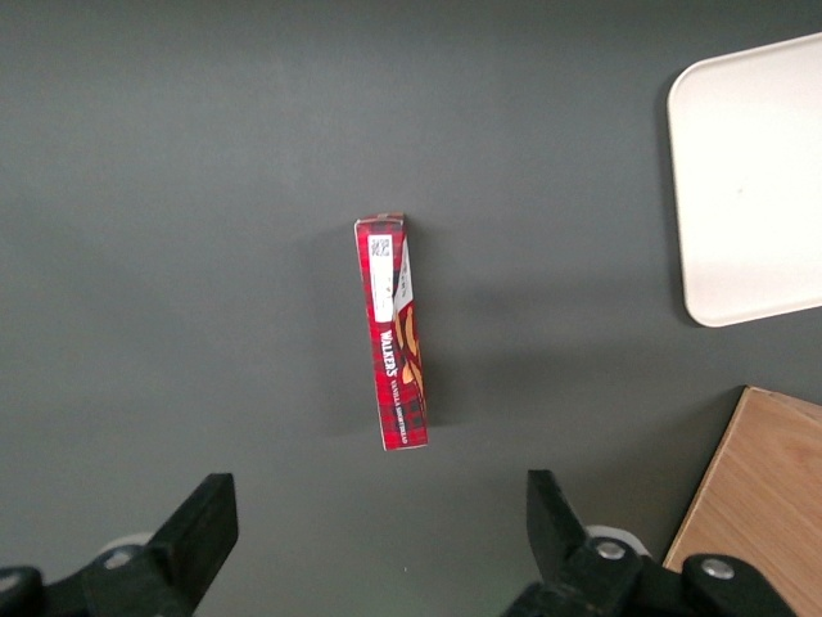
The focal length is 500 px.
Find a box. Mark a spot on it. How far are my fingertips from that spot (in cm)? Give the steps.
Where the fingertips would meet: pixel (377, 474), depth ≈ 16.3 cm
Box: pixel (380, 232), depth ≈ 41.7 cm
Ahead = object depth - fingertip depth = 41.7 - 16.3 = 25.4 cm
Right of the fingertips ≈ -1.6 cm
Down from the fingertips ≈ -12.2 cm
Total distance = √(ahead² + right² + down²) = √(25.4² + (-1.6)² + (-12.2)²) = 28.2 cm
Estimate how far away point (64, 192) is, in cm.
50.5
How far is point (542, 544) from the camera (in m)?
0.128
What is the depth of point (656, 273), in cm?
52.5
